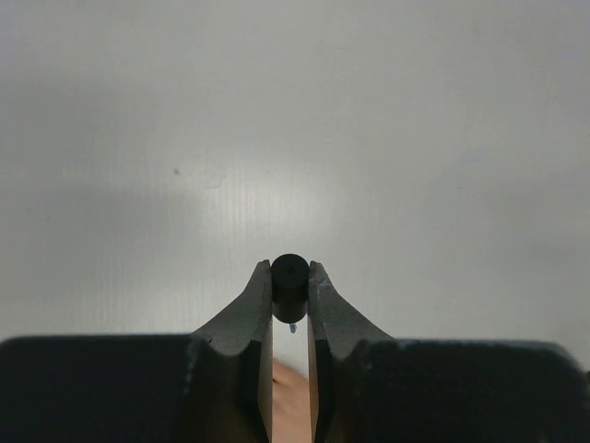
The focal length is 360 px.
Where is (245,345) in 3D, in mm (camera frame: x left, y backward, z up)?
(10, -68, -22)

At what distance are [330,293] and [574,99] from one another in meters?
0.51

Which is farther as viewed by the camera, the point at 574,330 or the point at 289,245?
the point at 574,330

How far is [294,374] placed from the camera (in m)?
0.34

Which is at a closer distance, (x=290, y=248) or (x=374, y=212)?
(x=290, y=248)

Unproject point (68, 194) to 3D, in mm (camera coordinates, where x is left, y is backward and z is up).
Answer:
(166, -261, 24)

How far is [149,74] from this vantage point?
268 millimetres

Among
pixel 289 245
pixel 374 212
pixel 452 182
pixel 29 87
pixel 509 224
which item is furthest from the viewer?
pixel 509 224

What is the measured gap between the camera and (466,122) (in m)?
0.39

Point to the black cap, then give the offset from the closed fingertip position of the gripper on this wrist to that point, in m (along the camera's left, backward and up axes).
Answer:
[289, 284], offset (0.001, 0.020, -0.003)

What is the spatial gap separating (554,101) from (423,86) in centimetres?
20.0

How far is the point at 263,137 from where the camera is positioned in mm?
307

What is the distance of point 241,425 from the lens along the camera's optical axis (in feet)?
0.21

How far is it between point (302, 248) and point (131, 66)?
7.91 inches

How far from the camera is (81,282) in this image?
0.27 meters

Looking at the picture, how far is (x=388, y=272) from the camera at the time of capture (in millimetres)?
377

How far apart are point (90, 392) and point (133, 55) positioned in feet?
0.95

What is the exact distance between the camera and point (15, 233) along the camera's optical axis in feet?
0.83
